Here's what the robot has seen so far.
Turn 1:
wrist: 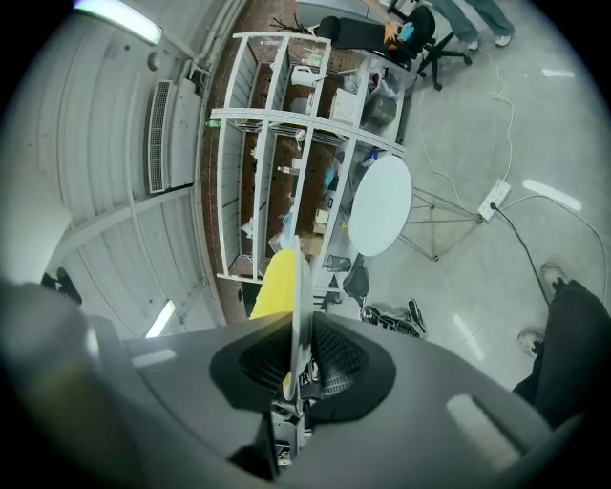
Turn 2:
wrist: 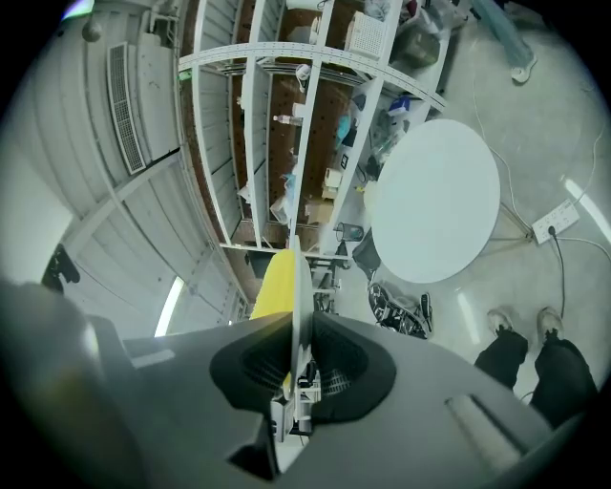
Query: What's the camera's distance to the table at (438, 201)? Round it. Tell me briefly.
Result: Its depth is about 29 centimeters.
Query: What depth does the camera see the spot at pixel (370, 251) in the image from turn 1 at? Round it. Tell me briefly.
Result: About 62 centimeters.
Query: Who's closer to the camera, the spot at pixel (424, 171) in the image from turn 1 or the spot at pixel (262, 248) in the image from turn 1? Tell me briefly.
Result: That would be the spot at pixel (424, 171) in the image from turn 1.
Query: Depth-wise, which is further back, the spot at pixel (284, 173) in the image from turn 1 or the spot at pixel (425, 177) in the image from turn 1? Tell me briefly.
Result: The spot at pixel (284, 173) in the image from turn 1 is further.
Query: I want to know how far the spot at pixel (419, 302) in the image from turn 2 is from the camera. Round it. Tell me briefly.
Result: It's roughly 88 centimeters from the lens.
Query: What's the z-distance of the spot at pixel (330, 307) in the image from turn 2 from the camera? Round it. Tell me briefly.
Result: It's about 290 centimeters away.
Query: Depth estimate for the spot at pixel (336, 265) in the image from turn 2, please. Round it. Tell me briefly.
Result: Estimated at 263 centimeters.
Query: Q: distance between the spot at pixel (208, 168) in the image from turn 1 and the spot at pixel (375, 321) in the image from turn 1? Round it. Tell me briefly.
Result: Approximately 283 centimeters.
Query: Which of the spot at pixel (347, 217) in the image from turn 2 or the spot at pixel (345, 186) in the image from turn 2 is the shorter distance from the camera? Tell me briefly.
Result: The spot at pixel (345, 186) in the image from turn 2 is nearer.
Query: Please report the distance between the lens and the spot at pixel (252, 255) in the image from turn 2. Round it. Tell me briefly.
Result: Looks like 231 centimeters.
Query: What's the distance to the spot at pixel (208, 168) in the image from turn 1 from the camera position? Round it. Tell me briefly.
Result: Somewhere near 175 centimeters.
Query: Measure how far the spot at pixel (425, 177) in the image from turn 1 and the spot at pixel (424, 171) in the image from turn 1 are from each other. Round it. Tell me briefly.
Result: ~6 centimeters
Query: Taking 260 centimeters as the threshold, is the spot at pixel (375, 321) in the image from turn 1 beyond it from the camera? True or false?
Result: False
